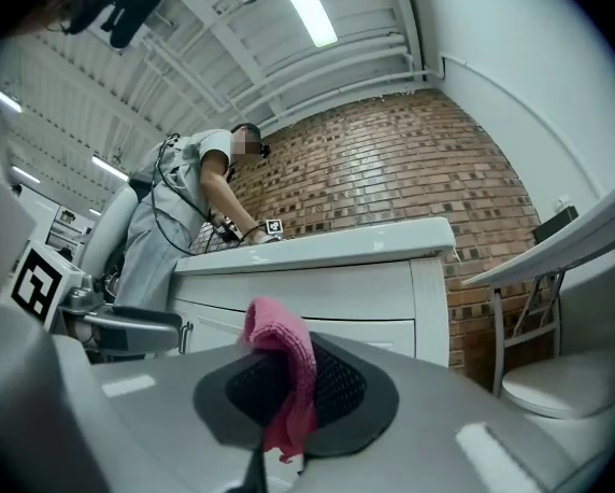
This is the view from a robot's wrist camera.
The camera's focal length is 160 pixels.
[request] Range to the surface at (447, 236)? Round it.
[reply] approx. 0.19 m
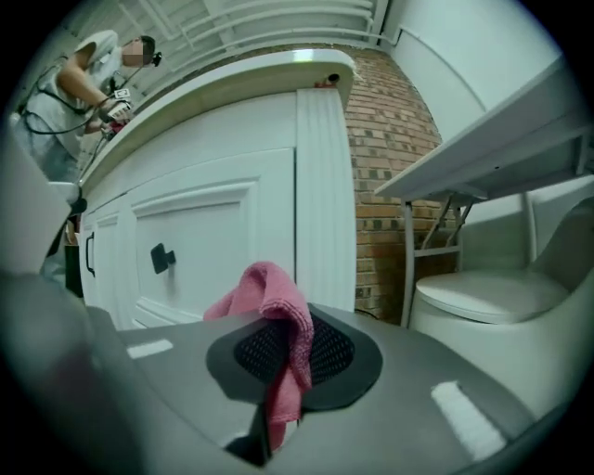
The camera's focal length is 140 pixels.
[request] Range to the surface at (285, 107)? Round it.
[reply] approx. 0.12 m
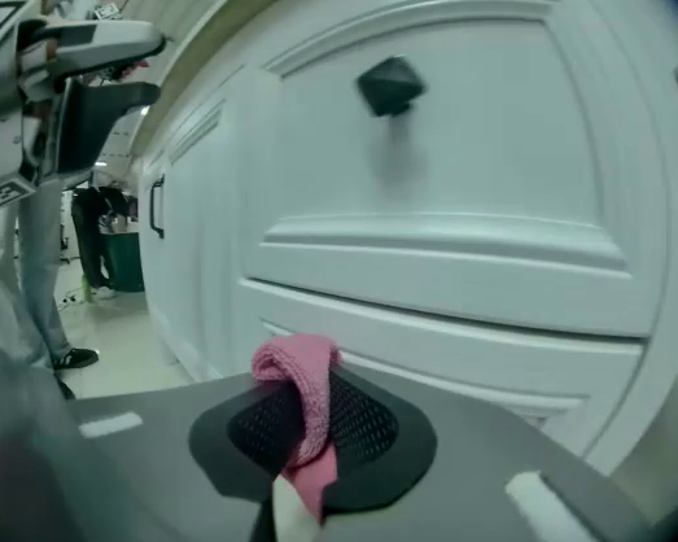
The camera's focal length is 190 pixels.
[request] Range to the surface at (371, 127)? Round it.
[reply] approx. 0.10 m
